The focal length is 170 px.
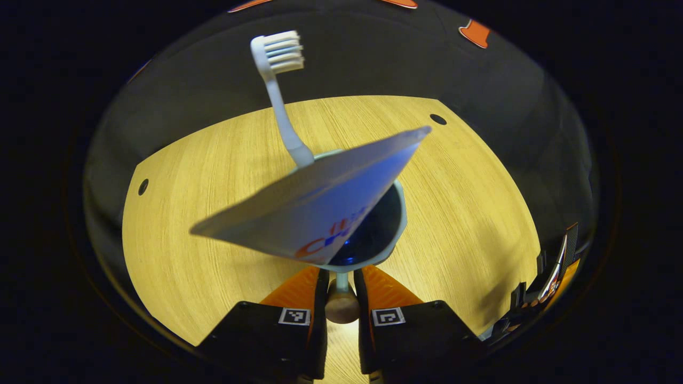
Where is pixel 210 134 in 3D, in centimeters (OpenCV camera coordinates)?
(-34.0, -18.0, 32.1)

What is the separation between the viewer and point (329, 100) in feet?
1.236

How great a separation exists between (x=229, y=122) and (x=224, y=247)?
13.24 inches

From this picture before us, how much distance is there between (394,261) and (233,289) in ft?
0.853

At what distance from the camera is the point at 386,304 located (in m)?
0.075

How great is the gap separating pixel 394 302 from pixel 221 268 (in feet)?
0.886

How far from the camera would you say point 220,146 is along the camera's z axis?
312mm

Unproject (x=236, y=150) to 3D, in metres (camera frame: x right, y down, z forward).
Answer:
(-0.227, -0.110, 0.310)

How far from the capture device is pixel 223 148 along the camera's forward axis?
1.020 feet

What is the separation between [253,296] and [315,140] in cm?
34.2

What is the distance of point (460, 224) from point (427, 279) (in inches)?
5.37

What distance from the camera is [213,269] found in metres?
0.202

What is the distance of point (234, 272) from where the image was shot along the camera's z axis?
206mm

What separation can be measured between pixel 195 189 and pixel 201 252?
153 mm

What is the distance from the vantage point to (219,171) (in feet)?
0.942

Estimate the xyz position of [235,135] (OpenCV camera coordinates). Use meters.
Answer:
(-0.251, -0.160, 0.325)

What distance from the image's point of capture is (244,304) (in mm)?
63
